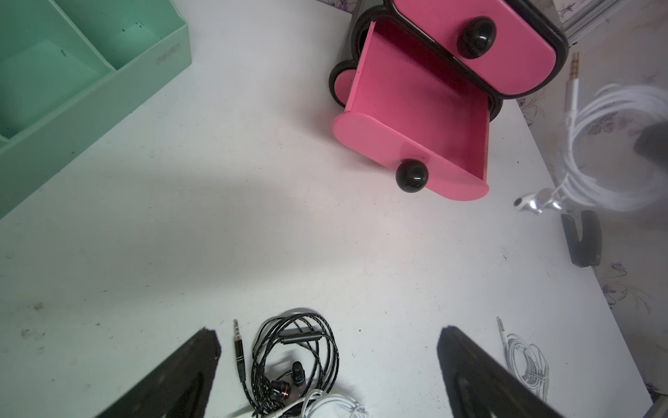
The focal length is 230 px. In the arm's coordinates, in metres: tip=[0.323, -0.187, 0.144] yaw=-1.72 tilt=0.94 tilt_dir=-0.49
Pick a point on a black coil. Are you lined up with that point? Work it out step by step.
Black coil: at (295, 358)
Going straight down, the gripper lands at: (267, 323)
Gap right in the picture ≈ 0.028 m
Gap up in the picture ≈ -0.027 m
Picture right, in the arm's axes = (cos(yaw), sin(yaw)) = (cos(-1.72), sin(-1.72)) = (-0.149, -0.989)
Picture up, in the arm's axes = (-sin(yaw), cos(yaw)) = (0.989, -0.149)
Move = gap right × picture right + gap up × picture up = 0.028 × (-0.149, -0.989) + (-0.027) × (0.989, -0.149) = (-0.031, -0.024) m
Goal = tip + move = (0.323, -0.187) + (-0.031, -0.024) = (0.292, -0.211) m
Distance to move = √((-0.031)² + (-0.024)²) = 0.039 m
Lined up (within 0.02 m)? 0.039 ≥ 0.02, so no
